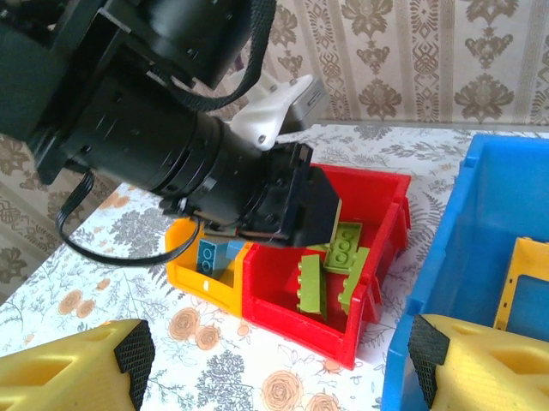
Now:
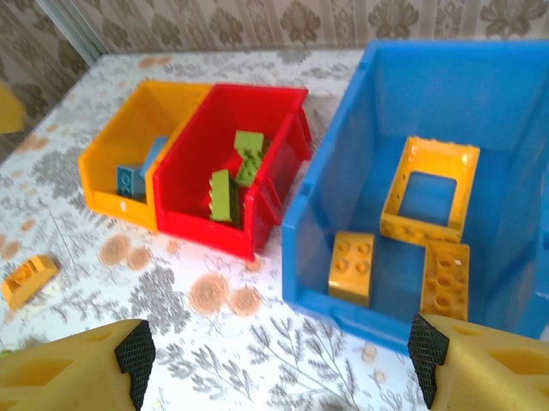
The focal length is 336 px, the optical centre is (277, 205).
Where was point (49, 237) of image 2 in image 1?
[121, 300]
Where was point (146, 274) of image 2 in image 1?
[214, 357]
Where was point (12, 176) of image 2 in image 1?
[94, 232]
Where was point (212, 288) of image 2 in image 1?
[286, 386]
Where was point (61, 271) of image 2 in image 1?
hidden
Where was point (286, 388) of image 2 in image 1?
out of view
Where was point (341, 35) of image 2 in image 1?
[423, 112]
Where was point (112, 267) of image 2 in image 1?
[180, 343]
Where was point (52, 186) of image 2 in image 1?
[129, 246]
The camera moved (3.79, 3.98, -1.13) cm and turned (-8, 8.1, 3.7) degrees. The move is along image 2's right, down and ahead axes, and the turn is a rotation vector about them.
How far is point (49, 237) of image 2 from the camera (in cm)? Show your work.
Match in image 1: (121, 300)
Lens distortion: small
Without the rotation = (121, 300) rotated by (8, -8.1, -3.7) degrees = (71, 268)
Parallax in y = 268 - 237 = 31 px
Pixels from centre = 268 - 205 = 63 px
Depth = (focal length * move down - pixels from centre * move ahead) / parallax = (336 * 3.98 - 63 * (-1.13)) / 31 = (1337.28 - (-71.19)) / 31 = 1408.47 / 31 = 45.4 cm
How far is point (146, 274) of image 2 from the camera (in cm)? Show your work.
Match in image 1: (214, 357)
Lens distortion: small
Without the rotation = (214, 357) rotated by (8, -8.1, -3.7) degrees = (176, 313)
Parallax in y = 313 - 274 = 39 px
Pixels from centre = 313 - 205 = 108 px
Depth = (focal length * move down - pixels from centre * move ahead) / parallax = (336 * 3.98 - 108 * (-1.13)) / 39 = (1337.28 - (-122.04)) / 39 = 1459.32 / 39 = 37.4 cm
